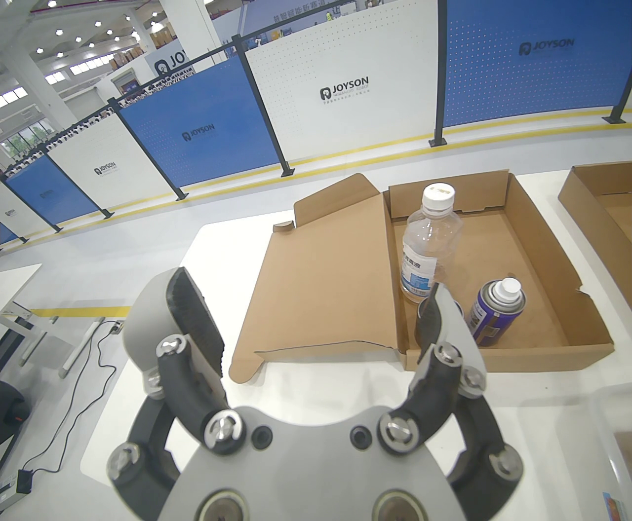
Which is farther out, the surface at column 178, row 99 or the surface at column 494, row 208?
A: the surface at column 178, row 99 B: the surface at column 494, row 208
A
What is the distance between the camera and the surface at column 184, row 226?
A: 2.37 m B: 1.27 m
A
How far would I have to move to get from the surface at column 80, row 436 to the surface at column 372, row 18 in a straight line?
A: 1.34 m B: 3.24 m C: 2.08 m
B
